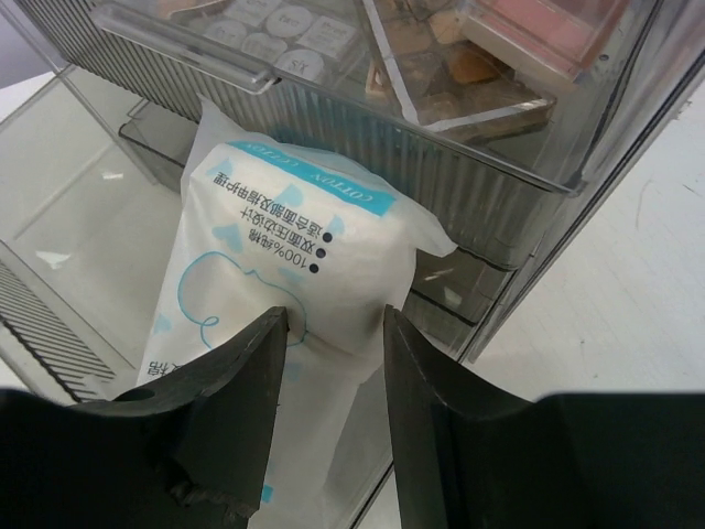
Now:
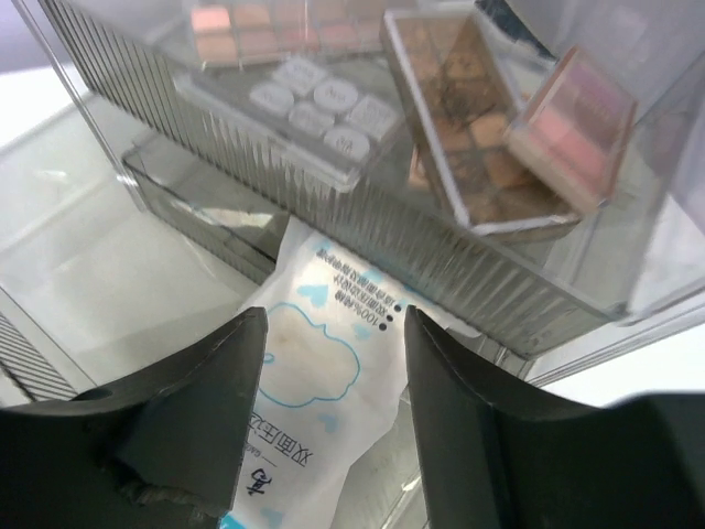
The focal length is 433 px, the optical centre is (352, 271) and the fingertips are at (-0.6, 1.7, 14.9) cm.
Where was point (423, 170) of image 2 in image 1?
[380, 80]
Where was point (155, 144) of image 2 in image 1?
[145, 112]
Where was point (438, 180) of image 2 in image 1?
[390, 84]
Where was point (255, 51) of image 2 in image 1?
out of view
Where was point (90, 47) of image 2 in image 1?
[51, 13]
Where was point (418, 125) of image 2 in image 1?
[370, 32]
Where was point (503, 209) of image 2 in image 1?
[468, 105]
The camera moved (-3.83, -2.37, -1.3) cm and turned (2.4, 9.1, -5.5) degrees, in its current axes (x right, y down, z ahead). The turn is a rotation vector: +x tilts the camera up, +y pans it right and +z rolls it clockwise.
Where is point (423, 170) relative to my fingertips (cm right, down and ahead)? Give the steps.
In image 1: (380, 80)
Lens distortion: small
Corrected for the turn = (380, 80) rotated by (-2.4, -9.1, 5.5) degrees = (328, 102)
Disparity in x = 328 - 423 = -95 px
Pixels from centre = 328 - 352 = -24 px
Depth = (focal length · move right - pixels from centre · move ahead) / disparity = (433 · (-3.83) - (-24) · (-1.3)) / (-95) = (-1658.39 - 31.2) / (-95) = -1689.59 / (-95) = 17.8 cm
Right of the camera = (x - centre x) · depth / focal length = (423 - 352) · 17.8 / 433 = 2.9 cm
Down from the camera = (y - centre y) · depth / focal length = (170 - 271) · 17.8 / 433 = -4.2 cm
Offset = (right, down, depth) - fingertips = (2.9, -4.2, 17.8) - (-0.6, 1.7, 14.9) = (3.5, -5.9, 2.9) cm
Between the fingers? no
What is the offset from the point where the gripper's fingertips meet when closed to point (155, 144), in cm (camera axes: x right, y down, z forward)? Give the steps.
In image 1: (145, 112)
Lens distortion: small
Corrected for the turn = (145, 112) rotated by (-2.4, -9.1, 5.5) degrees = (75, 95)
Disparity in x = 75 - 155 = -80 px
Pixels from centre = 75 - 352 = -277 px
Depth = (focal length · move right - pixels from centre · move ahead) / disparity = (433 · (-3.83) - (-277) · (-1.3)) / (-80) = (-1658.39 - 360.1) / (-80) = -2018.49 / (-80) = 25.2 cm
Right of the camera = (x - centre x) · depth / focal length = (155 - 352) · 25.2 / 433 = -11.5 cm
Down from the camera = (y - centre y) · depth / focal length = (144 - 271) · 25.2 / 433 = -7.4 cm
Offset = (right, down, depth) - fingertips = (-11.5, -7.4, 25.2) - (-0.6, 1.7, 14.9) = (-10.9, -9.1, 10.3) cm
Between the fingers? no
